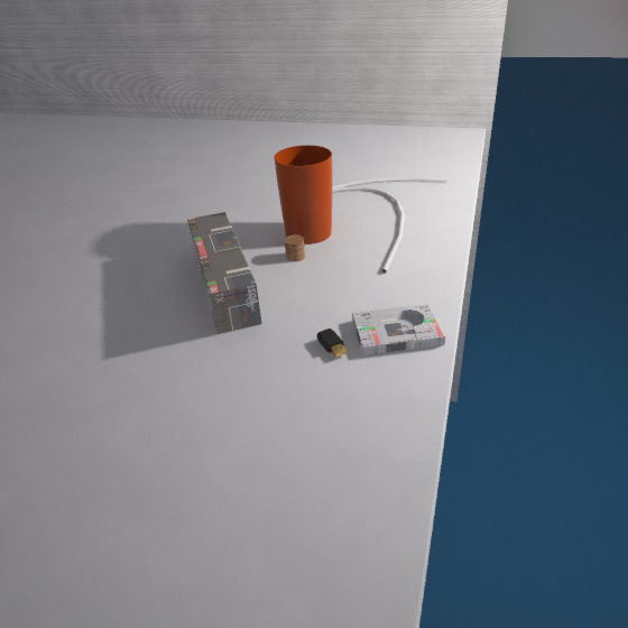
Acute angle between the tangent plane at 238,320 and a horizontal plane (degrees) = 90
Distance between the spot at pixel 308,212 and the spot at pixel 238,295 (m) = 0.19
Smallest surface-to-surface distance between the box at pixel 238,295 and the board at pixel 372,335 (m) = 0.10
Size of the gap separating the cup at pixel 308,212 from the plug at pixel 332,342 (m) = 0.19
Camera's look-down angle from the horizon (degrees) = 36
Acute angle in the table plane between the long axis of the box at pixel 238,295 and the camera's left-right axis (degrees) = 73
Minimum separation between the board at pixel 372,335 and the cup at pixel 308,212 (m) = 0.18
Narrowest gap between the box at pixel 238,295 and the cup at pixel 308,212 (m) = 0.07
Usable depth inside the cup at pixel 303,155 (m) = 0.10
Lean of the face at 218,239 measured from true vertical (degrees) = 90
